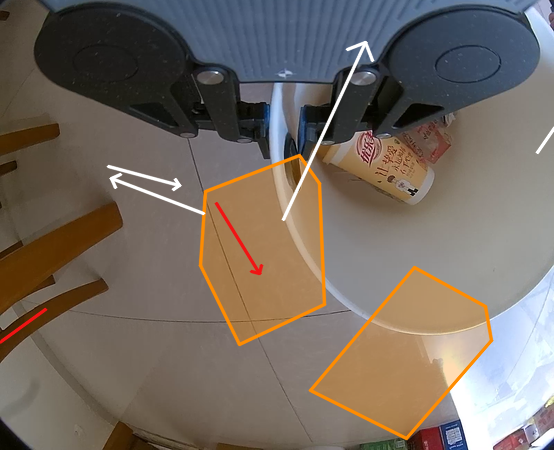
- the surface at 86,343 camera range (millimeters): 731
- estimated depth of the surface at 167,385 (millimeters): 677
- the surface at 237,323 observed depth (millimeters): 497
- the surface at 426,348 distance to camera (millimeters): 465
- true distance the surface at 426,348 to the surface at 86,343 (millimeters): 1184
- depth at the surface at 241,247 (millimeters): 432
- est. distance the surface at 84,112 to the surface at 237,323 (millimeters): 558
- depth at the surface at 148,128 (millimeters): 387
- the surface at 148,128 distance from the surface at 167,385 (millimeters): 814
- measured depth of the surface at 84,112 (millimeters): 401
